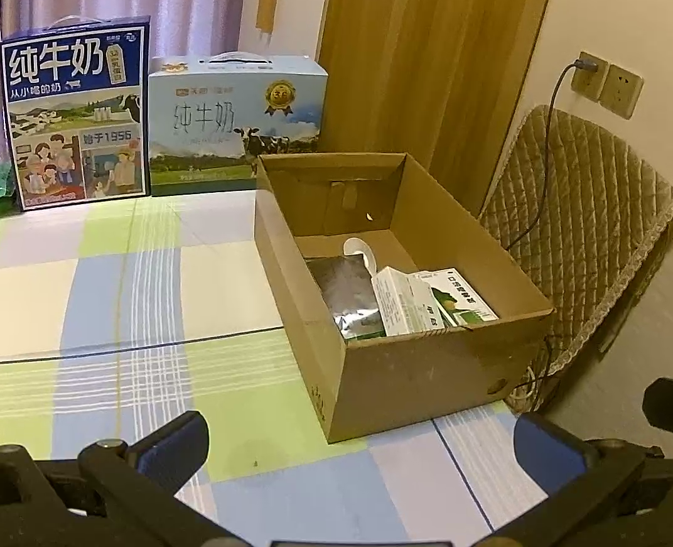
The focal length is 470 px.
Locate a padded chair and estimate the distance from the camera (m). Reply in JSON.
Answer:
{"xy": [580, 227], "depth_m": 0.806}

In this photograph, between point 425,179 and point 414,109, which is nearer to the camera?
point 425,179

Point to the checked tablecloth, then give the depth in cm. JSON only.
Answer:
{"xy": [53, 309], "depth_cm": 48.8}

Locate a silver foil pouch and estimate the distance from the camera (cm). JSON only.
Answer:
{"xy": [344, 293], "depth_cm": 48.9}

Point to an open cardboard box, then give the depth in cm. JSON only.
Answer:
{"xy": [417, 378], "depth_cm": 38.6}

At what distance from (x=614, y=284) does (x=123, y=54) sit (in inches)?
34.17

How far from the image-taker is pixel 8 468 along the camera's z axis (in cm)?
7.2

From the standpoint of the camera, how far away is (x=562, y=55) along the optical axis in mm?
852

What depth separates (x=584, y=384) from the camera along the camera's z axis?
0.901m

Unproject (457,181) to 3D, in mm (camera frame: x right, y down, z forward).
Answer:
(293, -226, 1104)

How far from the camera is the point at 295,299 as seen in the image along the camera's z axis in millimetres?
452

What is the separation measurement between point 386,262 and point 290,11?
25.20 inches

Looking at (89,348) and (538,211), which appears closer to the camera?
(89,348)

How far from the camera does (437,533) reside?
34.3 cm

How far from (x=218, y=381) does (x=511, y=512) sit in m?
0.307

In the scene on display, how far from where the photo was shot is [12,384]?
39.6 centimetres

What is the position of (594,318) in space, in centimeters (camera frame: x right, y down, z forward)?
(47.3, 7.8, 76.5)

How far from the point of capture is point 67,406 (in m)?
0.392

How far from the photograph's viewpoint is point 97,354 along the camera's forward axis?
45.0 centimetres

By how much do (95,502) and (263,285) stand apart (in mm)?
499

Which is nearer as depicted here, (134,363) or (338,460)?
(338,460)
